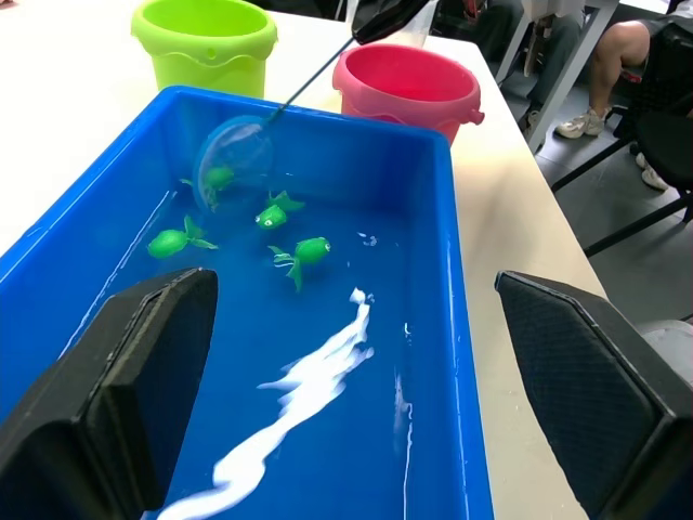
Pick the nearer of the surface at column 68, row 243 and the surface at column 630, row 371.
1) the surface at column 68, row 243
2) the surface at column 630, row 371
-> 2
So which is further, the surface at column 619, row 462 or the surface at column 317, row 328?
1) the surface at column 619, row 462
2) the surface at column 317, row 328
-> 2
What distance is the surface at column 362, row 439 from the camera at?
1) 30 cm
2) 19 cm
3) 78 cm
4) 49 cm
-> 2
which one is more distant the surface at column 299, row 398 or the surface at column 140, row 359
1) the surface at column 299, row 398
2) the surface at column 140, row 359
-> 1
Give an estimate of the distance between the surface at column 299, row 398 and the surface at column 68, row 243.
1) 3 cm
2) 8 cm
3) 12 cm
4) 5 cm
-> 3
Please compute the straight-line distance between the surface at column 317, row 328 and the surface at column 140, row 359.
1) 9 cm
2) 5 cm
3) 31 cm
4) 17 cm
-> 4
